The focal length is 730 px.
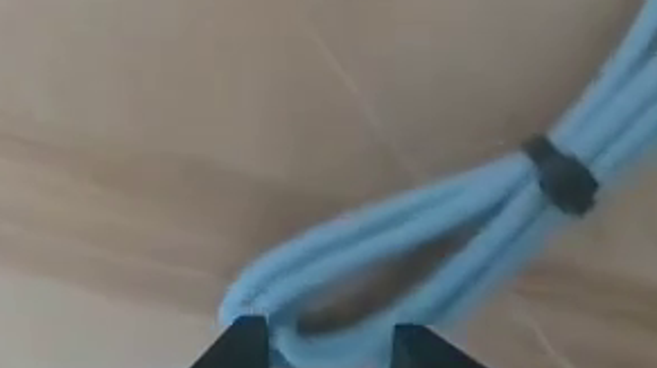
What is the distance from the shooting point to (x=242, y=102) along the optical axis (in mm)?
117

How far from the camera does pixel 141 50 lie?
11.3 centimetres

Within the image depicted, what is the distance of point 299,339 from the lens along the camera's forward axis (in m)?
0.121

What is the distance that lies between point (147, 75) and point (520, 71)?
0.193 ft

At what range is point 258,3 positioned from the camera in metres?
0.112

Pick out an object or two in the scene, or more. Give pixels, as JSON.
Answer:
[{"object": "light blue-white coiled cable", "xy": [608, 123]}]

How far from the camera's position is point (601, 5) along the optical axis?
11.6 cm

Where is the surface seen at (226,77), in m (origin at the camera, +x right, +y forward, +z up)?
(-0.016, 0.116, 0.017)

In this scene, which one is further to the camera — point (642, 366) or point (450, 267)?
point (642, 366)

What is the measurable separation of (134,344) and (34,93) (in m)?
0.049

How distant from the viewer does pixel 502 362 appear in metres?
0.140

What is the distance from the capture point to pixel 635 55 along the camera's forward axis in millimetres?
110

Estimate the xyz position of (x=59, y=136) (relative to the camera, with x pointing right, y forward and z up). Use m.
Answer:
(-0.044, 0.117, 0.008)

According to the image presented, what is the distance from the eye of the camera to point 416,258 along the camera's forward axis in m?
0.123

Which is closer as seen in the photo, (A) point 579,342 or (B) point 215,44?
(B) point 215,44

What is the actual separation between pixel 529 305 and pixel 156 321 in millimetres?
68

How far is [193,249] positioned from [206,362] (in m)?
0.051
